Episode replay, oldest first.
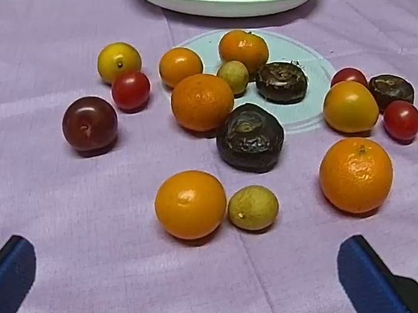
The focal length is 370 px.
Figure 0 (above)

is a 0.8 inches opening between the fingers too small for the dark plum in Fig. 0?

yes

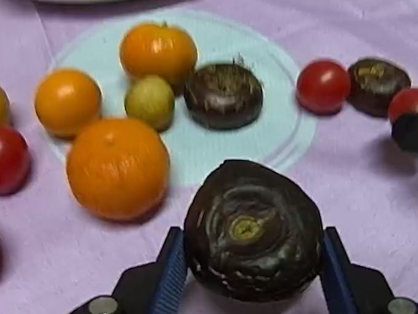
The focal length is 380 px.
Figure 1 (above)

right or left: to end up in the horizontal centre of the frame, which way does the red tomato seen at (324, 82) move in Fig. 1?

left

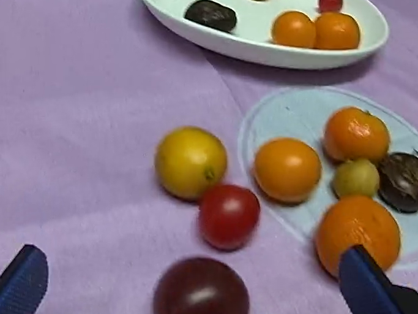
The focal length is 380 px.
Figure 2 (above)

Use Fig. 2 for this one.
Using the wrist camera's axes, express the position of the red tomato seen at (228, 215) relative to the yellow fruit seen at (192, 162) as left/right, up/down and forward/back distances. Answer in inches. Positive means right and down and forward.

+0.7, +0.9, -0.5

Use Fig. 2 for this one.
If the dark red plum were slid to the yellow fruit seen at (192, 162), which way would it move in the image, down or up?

up

